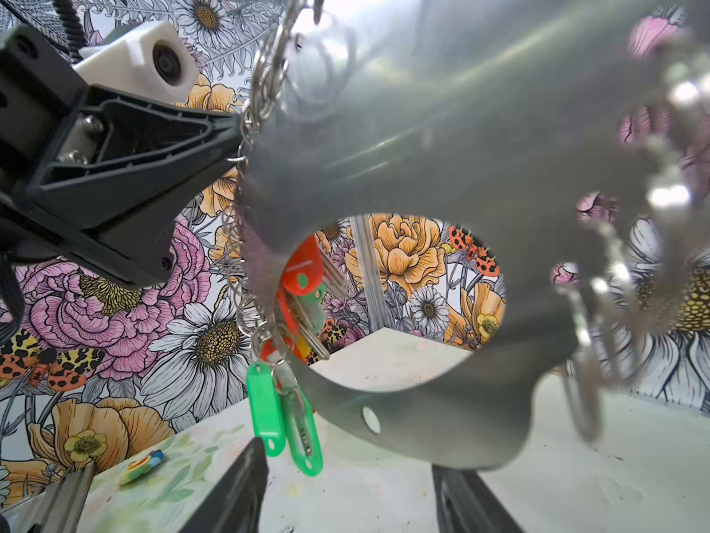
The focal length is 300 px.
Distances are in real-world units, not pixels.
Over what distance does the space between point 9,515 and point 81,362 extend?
0.241 meters

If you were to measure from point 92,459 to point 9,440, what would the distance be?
130 millimetres

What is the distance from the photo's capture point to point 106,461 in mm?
564

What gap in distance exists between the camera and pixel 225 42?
0.696 m

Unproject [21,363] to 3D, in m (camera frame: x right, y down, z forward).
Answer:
(-0.589, 0.160, 0.506)

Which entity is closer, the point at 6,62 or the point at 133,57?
the point at 6,62

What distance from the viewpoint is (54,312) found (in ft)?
1.747

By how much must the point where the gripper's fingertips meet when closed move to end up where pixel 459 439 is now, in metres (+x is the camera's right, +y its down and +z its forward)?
(0.027, -0.017, -0.023)

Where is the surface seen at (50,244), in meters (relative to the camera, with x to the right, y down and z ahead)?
(-0.136, -0.009, 0.131)

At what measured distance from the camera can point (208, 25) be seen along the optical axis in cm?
67.7

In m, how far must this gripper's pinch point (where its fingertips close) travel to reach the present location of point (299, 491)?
0.382

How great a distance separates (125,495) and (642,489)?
27.32 inches

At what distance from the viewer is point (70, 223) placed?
12.2 centimetres

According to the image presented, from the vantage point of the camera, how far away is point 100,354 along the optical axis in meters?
0.567

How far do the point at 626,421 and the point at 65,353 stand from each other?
90.7cm

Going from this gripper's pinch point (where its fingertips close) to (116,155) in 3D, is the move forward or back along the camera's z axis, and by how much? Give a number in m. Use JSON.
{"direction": "forward", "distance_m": 0.046}

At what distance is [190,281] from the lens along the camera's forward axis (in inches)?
25.86

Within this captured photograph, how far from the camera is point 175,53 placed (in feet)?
0.635

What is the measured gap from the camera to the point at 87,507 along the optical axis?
444 mm

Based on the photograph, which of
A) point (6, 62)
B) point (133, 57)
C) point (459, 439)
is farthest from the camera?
point (133, 57)

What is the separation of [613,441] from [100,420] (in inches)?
33.31

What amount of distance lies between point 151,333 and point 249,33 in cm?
67.7

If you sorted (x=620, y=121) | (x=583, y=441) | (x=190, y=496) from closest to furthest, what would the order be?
1. (x=620, y=121)
2. (x=583, y=441)
3. (x=190, y=496)

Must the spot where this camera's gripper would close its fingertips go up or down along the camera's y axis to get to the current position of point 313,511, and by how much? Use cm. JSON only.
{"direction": "down", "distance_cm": 23.0}

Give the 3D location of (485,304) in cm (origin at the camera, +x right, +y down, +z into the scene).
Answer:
(27.3, 7.6, 63.0)

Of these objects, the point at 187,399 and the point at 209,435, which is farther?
the point at 187,399
